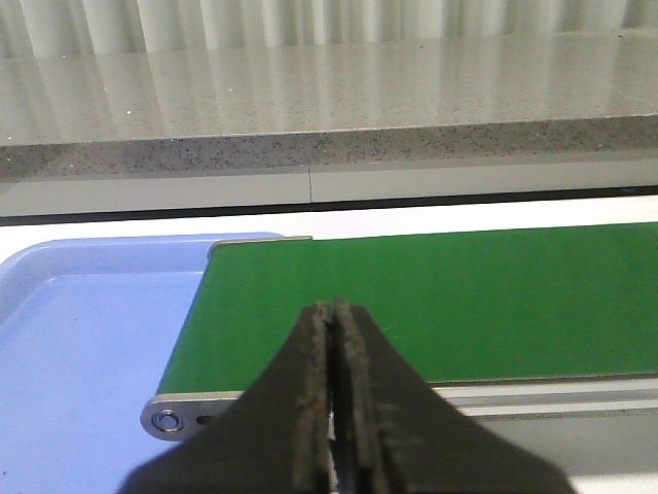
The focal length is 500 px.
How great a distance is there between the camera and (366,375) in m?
0.083

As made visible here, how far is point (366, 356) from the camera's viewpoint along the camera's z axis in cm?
9.0

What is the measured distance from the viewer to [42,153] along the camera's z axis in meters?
0.547

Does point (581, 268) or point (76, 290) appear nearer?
point (581, 268)

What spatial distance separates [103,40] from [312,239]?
2.733 feet

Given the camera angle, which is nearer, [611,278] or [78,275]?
[611,278]

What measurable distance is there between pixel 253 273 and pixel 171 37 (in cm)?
79.6

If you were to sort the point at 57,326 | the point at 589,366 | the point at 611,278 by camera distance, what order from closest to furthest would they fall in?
the point at 589,366, the point at 611,278, the point at 57,326

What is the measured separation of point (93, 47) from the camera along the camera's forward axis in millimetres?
1002

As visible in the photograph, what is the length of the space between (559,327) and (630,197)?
0.360 meters

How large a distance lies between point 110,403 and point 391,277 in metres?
0.204

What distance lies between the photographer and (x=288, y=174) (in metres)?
0.563

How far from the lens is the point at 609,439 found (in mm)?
267

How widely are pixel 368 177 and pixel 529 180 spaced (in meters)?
0.181

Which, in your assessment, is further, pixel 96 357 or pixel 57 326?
pixel 57 326

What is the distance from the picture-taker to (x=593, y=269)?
325 millimetres

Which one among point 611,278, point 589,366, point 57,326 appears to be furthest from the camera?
point 57,326

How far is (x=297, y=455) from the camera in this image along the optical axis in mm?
61

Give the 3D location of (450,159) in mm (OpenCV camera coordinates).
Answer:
(132, -71, 552)

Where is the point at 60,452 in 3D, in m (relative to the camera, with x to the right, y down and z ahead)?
(-0.163, 0.138, 0.307)

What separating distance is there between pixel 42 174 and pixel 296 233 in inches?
11.36

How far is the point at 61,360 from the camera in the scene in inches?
14.82

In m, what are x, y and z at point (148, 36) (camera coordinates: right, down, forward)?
(-0.351, -0.363, 0.984)
